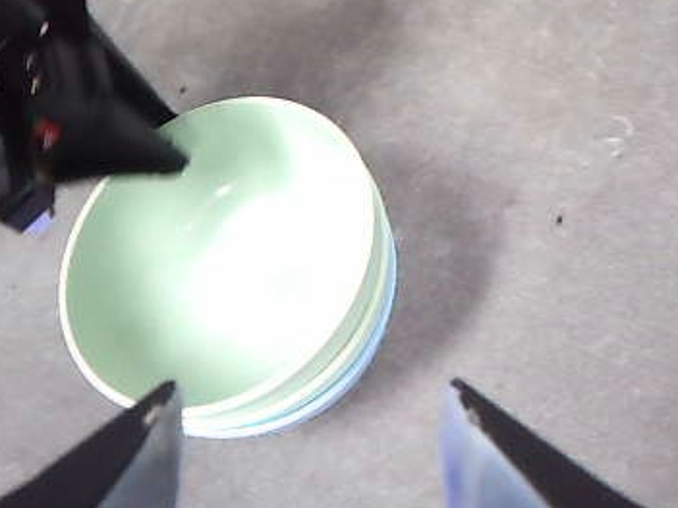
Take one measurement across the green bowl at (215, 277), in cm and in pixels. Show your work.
True size ≈ 13.3 cm
Edges: (65, 338), (369, 180)
Size in pixels = √((369 - 65)² + (338 - 180)²) = 343 px
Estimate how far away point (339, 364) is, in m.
0.320
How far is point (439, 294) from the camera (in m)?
0.400
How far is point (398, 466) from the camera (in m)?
0.372
